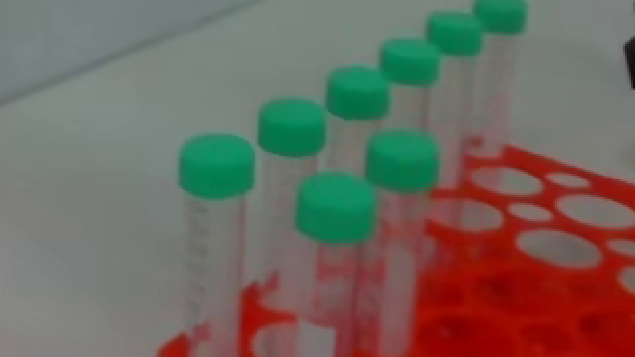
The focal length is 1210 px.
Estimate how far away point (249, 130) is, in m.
0.620
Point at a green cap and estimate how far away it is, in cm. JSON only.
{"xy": [333, 200], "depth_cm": 30.6}
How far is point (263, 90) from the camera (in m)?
0.669
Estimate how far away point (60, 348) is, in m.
0.440
